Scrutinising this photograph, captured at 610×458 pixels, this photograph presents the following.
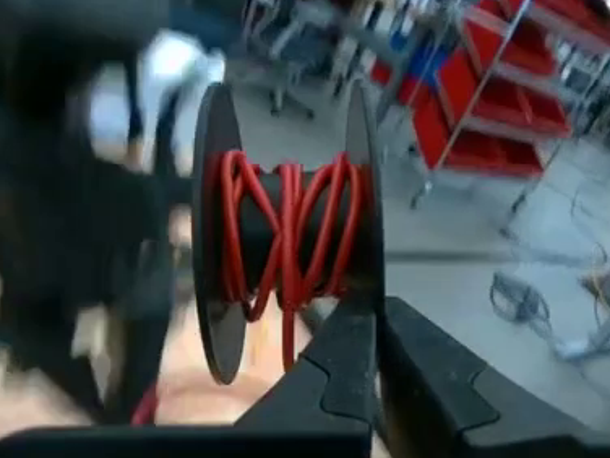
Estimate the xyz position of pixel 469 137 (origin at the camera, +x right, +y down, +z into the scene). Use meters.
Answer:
(1.024, -0.567, 3.211)

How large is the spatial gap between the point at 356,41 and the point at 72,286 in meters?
3.649

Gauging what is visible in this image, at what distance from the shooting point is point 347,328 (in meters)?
0.085

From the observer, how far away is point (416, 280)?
2416 mm

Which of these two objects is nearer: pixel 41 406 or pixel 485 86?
pixel 41 406

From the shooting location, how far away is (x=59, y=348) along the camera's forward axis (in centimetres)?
20.5

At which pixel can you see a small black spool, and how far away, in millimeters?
(284, 231), 119 millimeters

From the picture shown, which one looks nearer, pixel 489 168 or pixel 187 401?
pixel 187 401

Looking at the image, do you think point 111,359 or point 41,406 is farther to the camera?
point 41,406

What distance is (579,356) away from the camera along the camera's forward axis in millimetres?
2370

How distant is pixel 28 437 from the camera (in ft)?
0.116

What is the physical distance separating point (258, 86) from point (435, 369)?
393.8 centimetres

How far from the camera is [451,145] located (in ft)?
10.227

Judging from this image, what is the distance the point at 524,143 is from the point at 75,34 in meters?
3.685

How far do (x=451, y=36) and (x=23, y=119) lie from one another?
3.285 m

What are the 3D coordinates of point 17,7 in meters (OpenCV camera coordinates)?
(-0.086, -0.066, 0.160)

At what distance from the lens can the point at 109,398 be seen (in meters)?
0.216

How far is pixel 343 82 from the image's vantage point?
4118 millimetres
